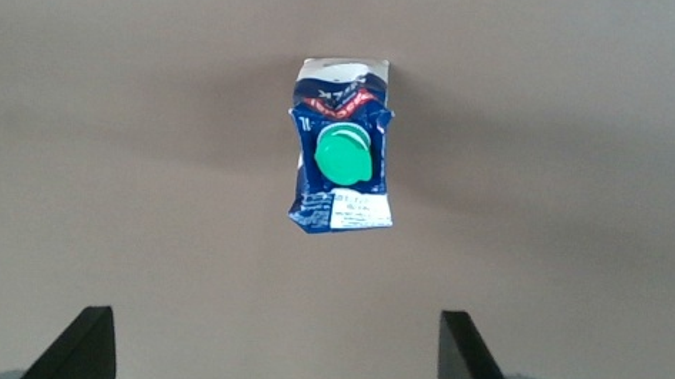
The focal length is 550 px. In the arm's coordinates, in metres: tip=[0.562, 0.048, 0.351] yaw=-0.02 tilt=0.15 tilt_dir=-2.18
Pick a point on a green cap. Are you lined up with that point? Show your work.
Green cap: at (341, 148)
Spot straight below the gripper: (319, 162)
Error right in the image ≈ 0.013 m
Error up in the image ≈ 0.009 m
Image right, in the arm's axes = (cos(yaw), sin(yaw)) = (cos(-0.02), sin(-0.02)) = (1.000, -0.020)
Image up, in the arm's axes = (-sin(yaw), cos(yaw)) = (0.020, 1.000)
Move = error right × image right + error up × image up = 0.013 × (1.000, -0.020) + 0.009 × (0.020, 1.000) = (0.013, 0.009) m
New position = tip + move = (0.562, 0.048) + (0.013, 0.009) = (0.575, 0.057) m
Length of the move = √(0.013² + 0.009²) = 0.016 m
Lined up (within 0.02 m)? 0.016 < 0.02, so yes
